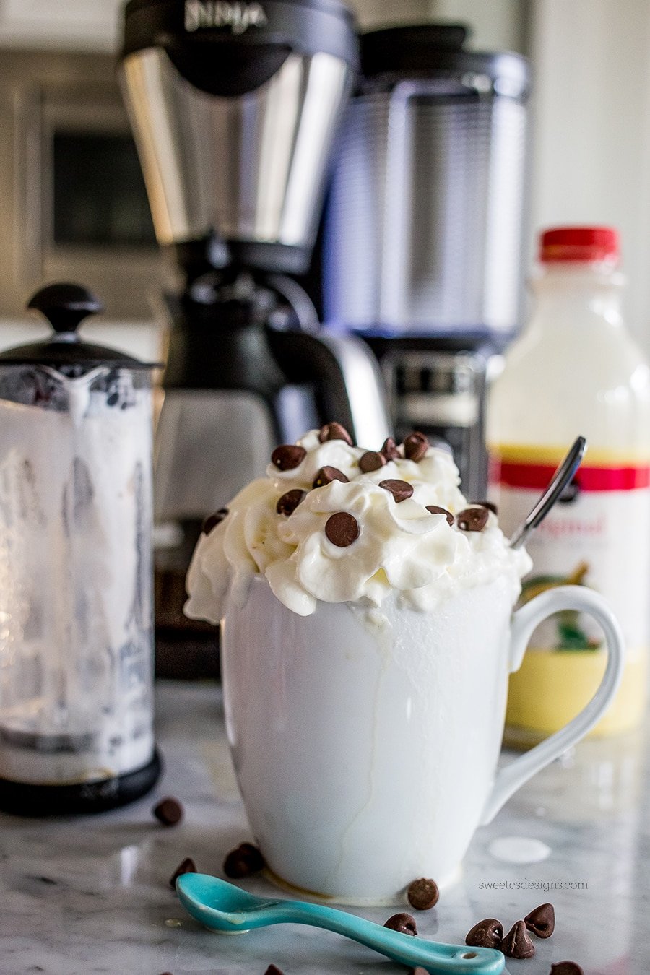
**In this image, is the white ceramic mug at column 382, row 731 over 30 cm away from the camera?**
yes

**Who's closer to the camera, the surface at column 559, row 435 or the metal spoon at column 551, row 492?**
the metal spoon at column 551, row 492

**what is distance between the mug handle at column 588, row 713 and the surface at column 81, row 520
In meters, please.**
about 0.191 m

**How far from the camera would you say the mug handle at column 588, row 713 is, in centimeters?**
about 51.5 cm

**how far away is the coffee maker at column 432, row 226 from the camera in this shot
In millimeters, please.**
about 846 mm

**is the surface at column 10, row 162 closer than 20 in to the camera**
no

